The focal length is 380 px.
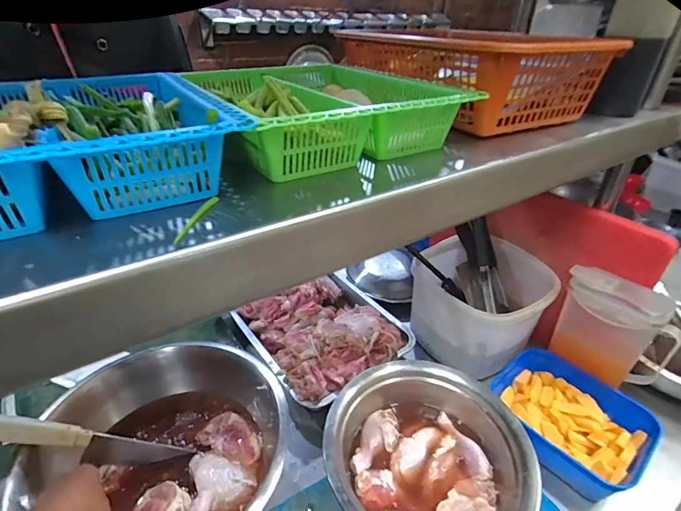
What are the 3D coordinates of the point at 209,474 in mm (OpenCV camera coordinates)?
(-171, 286, 496)

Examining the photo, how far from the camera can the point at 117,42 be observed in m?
0.734

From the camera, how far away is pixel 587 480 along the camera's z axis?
1.626 feet

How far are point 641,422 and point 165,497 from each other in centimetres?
68.4

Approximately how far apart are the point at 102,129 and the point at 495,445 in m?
0.571

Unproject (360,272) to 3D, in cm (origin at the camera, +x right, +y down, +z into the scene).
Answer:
(4.9, 4.0, 92.2)

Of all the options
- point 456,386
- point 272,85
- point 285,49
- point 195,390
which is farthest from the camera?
point 285,49

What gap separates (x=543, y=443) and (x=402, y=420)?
19.6 centimetres

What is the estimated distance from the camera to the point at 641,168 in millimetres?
1405

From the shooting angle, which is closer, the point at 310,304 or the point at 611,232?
the point at 611,232

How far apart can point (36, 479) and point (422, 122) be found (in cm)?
58.8

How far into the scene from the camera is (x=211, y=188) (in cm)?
25.6

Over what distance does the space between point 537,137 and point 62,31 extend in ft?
2.621

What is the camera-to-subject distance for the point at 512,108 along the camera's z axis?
1.276 ft

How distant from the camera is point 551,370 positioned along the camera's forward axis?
0.654 metres

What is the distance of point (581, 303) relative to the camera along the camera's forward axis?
572mm

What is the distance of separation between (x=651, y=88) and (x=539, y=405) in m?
0.506

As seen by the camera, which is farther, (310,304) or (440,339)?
(310,304)

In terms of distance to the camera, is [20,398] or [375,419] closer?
[375,419]

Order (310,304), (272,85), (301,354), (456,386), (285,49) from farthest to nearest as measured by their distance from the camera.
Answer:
(285,49) → (310,304) → (301,354) → (456,386) → (272,85)

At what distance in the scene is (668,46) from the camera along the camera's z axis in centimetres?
55.4

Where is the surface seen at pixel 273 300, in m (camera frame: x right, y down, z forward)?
(-0.137, 0.091, 0.774)

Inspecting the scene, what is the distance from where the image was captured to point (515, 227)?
740 mm
